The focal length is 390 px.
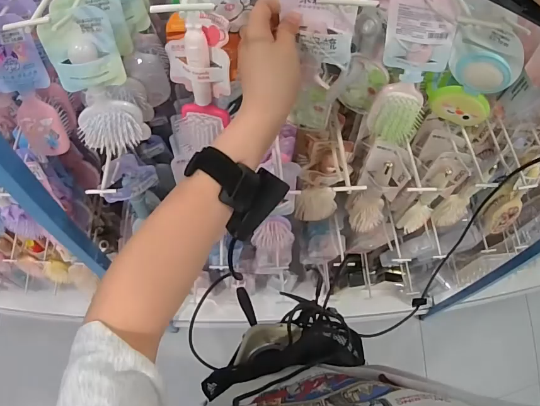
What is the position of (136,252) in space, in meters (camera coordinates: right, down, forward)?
(-0.104, 0.040, 0.290)

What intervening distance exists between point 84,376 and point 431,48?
43.6 centimetres

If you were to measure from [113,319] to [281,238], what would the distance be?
0.442 m

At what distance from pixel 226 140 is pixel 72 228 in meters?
0.376

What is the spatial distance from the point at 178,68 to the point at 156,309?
0.753 ft

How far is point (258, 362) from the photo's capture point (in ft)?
1.696

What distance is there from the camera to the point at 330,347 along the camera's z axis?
1.793 ft

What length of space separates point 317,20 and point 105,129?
10.28 inches

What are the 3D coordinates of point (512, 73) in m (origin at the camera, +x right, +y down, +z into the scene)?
(0.272, -0.137, 0.350)

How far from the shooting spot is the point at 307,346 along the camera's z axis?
53.8cm

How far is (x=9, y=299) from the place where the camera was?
50.22 inches

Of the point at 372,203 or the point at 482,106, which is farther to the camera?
the point at 372,203

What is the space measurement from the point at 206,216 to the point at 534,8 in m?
0.293

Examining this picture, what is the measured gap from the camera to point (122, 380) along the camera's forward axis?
0.241 metres

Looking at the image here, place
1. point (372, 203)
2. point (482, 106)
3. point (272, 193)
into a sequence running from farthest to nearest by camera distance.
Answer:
point (372, 203), point (482, 106), point (272, 193)

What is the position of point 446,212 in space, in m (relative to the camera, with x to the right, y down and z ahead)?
(0.356, 0.023, 0.721)

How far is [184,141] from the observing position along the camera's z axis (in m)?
0.430

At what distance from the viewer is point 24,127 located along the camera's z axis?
0.388 m

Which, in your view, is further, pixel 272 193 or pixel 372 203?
pixel 372 203

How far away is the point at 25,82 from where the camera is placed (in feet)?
1.126

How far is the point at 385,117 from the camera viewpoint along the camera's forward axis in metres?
0.449

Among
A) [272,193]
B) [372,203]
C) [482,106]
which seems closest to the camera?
[272,193]
